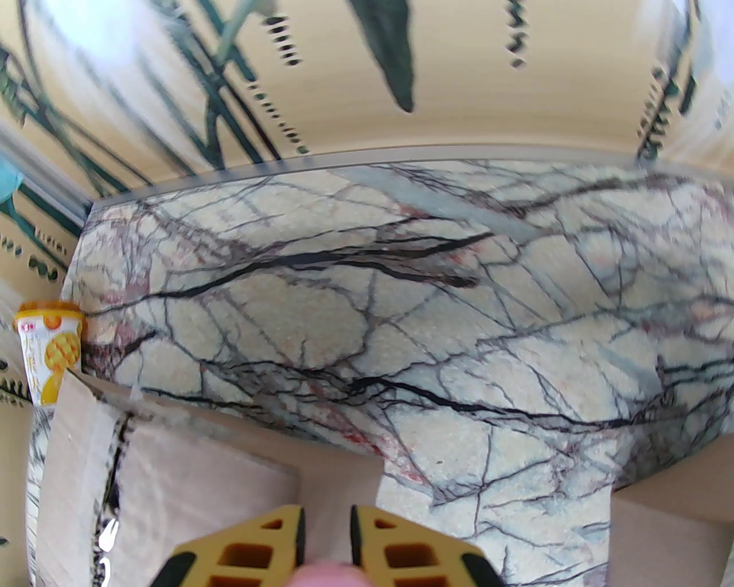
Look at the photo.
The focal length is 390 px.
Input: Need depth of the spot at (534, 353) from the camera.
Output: It's roughly 24.4 cm from the lens.
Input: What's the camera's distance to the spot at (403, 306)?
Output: It's roughly 28.9 cm from the lens.
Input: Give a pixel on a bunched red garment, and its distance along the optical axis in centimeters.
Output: I can't find the bunched red garment in this picture.
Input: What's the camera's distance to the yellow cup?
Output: Depth: 32.0 cm.
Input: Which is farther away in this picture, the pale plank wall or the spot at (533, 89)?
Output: This photo doesn't show any pale plank wall.
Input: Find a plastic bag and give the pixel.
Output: I can't spot any plastic bag.
